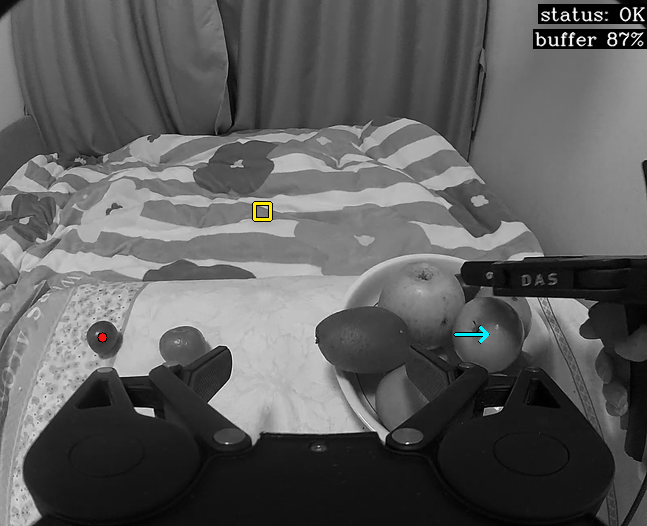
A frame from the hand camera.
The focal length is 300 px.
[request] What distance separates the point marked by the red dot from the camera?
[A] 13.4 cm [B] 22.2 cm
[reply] [B] 22.2 cm
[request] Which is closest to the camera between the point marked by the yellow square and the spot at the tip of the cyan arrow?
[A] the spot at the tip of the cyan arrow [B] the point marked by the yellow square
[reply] [A] the spot at the tip of the cyan arrow
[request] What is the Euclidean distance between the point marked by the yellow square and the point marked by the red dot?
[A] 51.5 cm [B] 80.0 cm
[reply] [A] 51.5 cm
